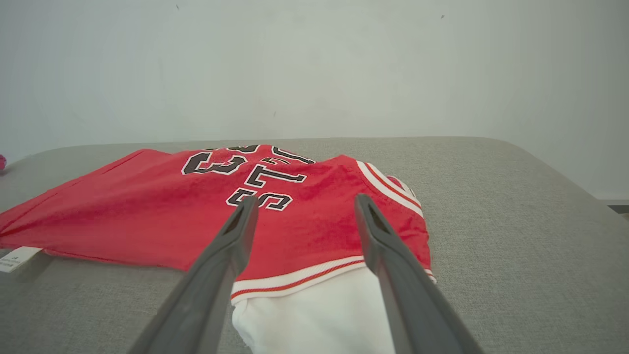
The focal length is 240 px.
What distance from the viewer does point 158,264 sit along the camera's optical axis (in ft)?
0.723

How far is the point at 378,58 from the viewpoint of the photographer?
552mm

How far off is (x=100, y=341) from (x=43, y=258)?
0.133 metres

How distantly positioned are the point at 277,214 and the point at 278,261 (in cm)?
5.5

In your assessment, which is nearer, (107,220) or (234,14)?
(107,220)

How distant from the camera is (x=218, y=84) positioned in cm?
59.7

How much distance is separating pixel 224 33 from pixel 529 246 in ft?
2.112

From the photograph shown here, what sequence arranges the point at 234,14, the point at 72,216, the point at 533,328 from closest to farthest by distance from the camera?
the point at 533,328 → the point at 72,216 → the point at 234,14

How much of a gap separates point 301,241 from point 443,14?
0.568 metres

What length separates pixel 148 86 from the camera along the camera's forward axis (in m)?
0.606

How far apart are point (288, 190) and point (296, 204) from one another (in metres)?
0.022

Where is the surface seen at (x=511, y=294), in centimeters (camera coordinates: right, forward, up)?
(15.9, 18.7, -9.6)

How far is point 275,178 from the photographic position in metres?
0.281

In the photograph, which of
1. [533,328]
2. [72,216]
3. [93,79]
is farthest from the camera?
[93,79]

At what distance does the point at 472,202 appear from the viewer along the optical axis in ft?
0.915

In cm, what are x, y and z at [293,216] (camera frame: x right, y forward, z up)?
(-2.0, 24.8, -4.2)

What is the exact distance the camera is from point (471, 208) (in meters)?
0.271

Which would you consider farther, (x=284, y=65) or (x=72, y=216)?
(x=284, y=65)

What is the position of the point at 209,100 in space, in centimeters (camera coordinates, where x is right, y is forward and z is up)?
(-26.7, 61.8, 19.2)

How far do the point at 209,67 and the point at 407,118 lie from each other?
508 mm

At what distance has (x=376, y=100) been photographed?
1.971 feet

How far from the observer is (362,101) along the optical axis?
0.605 m

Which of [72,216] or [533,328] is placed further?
[72,216]
